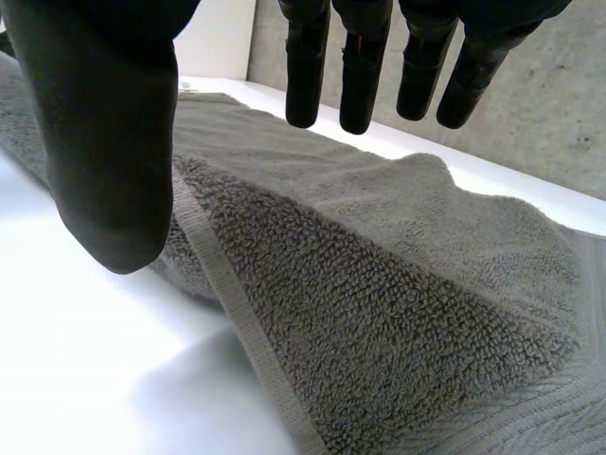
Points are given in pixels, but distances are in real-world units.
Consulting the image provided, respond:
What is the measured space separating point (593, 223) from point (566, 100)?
225 millimetres

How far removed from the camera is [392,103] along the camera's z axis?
0.766 m

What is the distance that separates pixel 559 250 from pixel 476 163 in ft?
1.249

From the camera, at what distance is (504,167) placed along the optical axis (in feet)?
2.127

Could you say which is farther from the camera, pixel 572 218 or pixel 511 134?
pixel 511 134

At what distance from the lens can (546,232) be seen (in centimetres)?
30.8

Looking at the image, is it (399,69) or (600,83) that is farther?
(399,69)

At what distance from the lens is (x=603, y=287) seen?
268mm

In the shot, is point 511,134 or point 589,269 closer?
point 589,269

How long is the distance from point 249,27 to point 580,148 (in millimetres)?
785

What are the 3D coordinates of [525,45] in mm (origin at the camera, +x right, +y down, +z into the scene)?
(363, -288, 595)

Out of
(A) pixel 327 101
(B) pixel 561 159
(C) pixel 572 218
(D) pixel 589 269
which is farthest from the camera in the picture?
(A) pixel 327 101

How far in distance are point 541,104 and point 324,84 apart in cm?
44.9

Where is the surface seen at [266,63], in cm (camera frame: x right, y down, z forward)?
(-8.7, -42.3, 97.6)

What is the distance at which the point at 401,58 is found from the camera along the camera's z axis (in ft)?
2.408

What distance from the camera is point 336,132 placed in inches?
25.08

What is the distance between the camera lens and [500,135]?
646 mm

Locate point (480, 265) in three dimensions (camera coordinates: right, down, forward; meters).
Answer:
(0.117, 0.027, 0.240)

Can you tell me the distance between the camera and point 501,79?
2.059 feet

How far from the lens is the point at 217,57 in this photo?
917mm

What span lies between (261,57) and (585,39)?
0.700 m

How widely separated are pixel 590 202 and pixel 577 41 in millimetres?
242

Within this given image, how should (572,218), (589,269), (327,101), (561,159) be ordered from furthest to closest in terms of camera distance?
1. (327,101)
2. (561,159)
3. (572,218)
4. (589,269)
